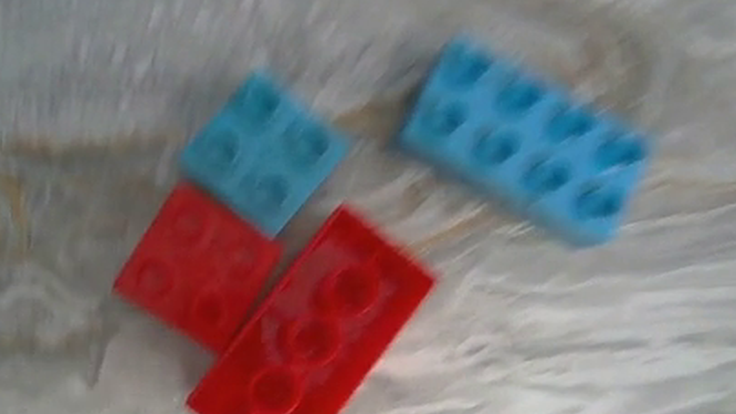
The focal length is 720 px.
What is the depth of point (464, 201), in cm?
20.9
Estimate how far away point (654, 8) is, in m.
0.220
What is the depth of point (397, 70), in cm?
20.8
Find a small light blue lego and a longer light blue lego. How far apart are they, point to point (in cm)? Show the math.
Small light blue lego: at (263, 150), depth ≈ 18.2 cm
Longer light blue lego: at (525, 137), depth ≈ 19.1 cm
Gap across the image ≈ 6.9 cm
Depth gap = 19.1 − 18.2 = 0.9 cm
Straight-line distance = √(gap across the image² + depth gap²) = √(6.9² + 0.9²) = 7.0 cm
